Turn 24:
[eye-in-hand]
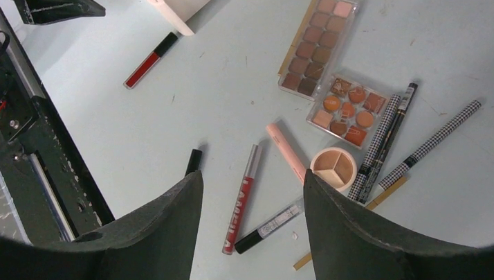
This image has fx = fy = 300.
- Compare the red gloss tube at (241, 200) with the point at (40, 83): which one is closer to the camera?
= red gloss tube at (241, 200)
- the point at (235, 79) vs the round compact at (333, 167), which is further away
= point at (235, 79)
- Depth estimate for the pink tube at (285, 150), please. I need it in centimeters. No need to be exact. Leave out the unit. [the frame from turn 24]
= 34
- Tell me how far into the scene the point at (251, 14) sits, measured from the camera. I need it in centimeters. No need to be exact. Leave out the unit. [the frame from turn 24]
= 40
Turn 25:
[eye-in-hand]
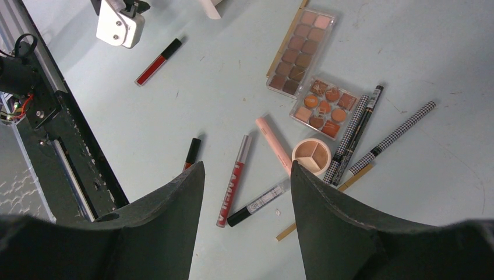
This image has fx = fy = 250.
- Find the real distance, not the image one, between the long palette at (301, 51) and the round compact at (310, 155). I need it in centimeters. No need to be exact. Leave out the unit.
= 15
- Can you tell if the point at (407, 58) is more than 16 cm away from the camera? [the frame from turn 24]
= Yep
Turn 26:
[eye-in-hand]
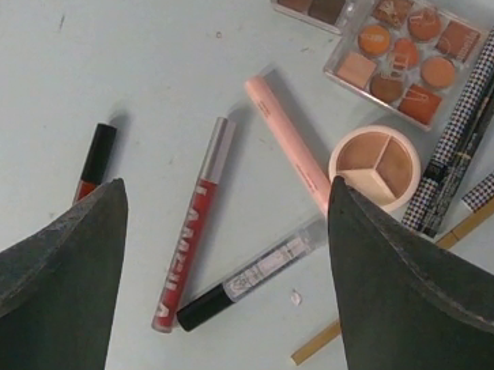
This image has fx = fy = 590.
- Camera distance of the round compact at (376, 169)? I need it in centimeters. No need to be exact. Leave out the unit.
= 33
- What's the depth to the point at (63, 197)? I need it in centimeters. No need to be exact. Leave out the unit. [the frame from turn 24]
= 45
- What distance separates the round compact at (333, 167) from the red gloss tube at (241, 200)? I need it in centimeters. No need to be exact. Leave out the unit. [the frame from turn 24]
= 11
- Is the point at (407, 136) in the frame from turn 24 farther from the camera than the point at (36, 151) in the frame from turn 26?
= Nope
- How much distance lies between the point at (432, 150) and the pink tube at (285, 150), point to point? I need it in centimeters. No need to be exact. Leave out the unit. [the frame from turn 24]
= 15
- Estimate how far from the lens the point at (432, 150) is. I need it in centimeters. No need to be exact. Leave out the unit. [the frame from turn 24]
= 31
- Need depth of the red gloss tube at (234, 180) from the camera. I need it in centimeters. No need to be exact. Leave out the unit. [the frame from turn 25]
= 35
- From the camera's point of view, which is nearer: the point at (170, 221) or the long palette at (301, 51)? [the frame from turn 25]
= point at (170, 221)
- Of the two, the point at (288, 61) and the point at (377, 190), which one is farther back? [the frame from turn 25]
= point at (288, 61)
